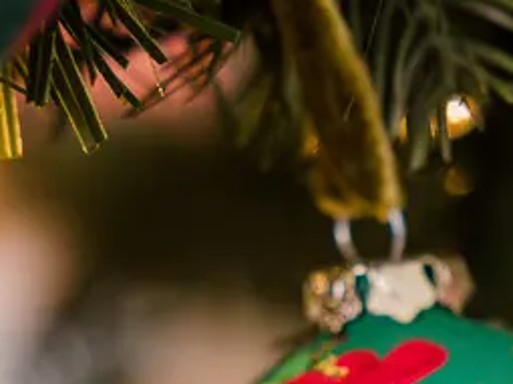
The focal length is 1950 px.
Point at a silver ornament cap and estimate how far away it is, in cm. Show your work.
Position in the image: (385, 284)
Endpoints: (304, 292), (469, 274)
Size in the image = sqrt((469 - 304)^2 + (292 - 274)^2) = 166 px
True size: about 2.6 cm
Distance = focal length * true size / size in the image = 1950 * 2.6 / 166 = 30.5 cm
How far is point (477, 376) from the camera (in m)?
0.28
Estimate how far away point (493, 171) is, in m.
0.40
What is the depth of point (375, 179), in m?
0.30
